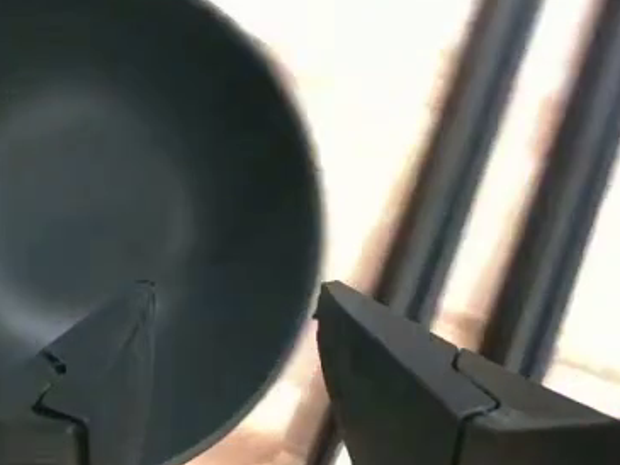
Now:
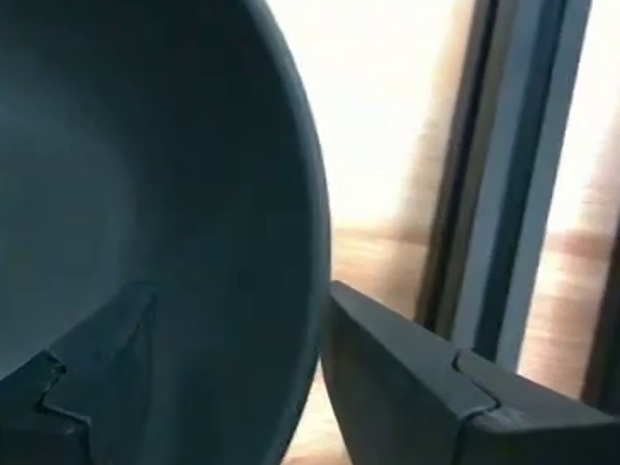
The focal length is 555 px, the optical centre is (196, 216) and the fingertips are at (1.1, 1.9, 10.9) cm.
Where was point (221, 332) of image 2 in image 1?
[233, 322]
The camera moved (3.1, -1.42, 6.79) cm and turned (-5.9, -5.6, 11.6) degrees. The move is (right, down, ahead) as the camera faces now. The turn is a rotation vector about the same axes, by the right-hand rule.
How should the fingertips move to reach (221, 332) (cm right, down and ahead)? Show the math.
Same point in image 1: (233, 322)
Lens distortion: small
With the camera's turn undone = (233, 322) rotated by (5.9, 5.6, -11.6) degrees = (302, 250)
Shift in y = 250 - 332 = -82 px
Pixels from centre = 250 - 216 = 34 px
Depth = (focal length * move down - pixels from centre * move ahead) / shift = (555 * (-1.42) - 34 * 6.79) / (-82) = (-788.1 - 230.86) / (-82) = -1018.96 / (-82) = 12.4 cm
Right of the camera = (x - centre x) * depth / focal length = (221 - 196) * 12.4 / 555 = 0.6 cm
Down from the camera = (y - centre y) * depth / focal length = (332 - 216) * 12.4 / 555 = 2.6 cm
Offset = (right, down, depth) - fingertips = (0.6, 2.6, 12.4) - (1.1, 1.9, 10.9) = (-0.5, 0.7, 1.5) cm
Between the fingers? maybe
